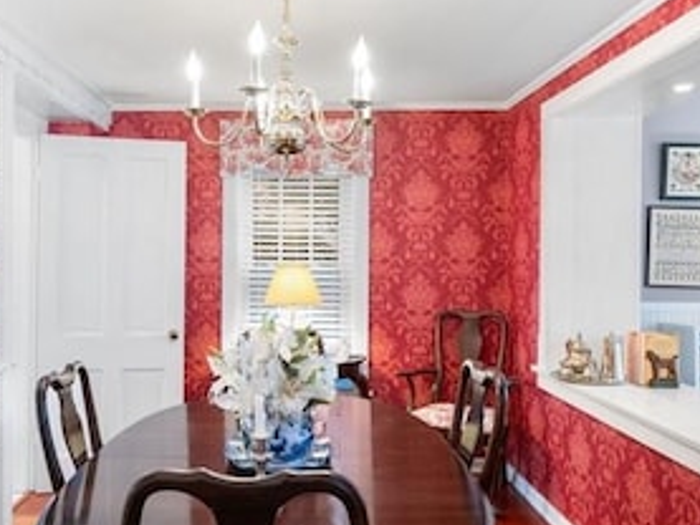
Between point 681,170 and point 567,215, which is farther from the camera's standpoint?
point 681,170

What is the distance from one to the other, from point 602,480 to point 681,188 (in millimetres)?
2247

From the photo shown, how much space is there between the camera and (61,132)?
4.41m

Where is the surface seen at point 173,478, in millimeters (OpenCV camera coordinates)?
(-307, 370, 1174)

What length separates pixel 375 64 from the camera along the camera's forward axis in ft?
11.8

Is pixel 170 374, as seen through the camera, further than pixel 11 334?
Yes

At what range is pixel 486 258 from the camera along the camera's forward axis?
4.68m

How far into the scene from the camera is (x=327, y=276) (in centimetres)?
462

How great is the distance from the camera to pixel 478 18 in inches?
117

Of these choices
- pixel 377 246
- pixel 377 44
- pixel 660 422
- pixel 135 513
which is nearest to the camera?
pixel 135 513

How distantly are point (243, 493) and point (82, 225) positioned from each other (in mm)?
3246

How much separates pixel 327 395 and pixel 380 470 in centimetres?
27

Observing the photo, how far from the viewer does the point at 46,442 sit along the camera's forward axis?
2.10 metres

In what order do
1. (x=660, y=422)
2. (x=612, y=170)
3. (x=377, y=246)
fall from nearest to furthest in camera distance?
(x=660, y=422) < (x=612, y=170) < (x=377, y=246)

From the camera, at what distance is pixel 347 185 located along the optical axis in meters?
4.61

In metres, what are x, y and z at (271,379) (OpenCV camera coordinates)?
(-0.24, 0.35, 2.05)

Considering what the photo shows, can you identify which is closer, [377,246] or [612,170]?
[612,170]

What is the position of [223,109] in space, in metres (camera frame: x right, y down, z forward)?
(-0.84, -1.00, 4.50)

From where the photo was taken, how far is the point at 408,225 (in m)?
4.64

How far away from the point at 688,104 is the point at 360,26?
2681 millimetres

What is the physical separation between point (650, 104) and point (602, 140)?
345mm

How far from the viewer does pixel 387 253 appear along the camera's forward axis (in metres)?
4.63

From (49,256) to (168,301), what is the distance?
74 centimetres
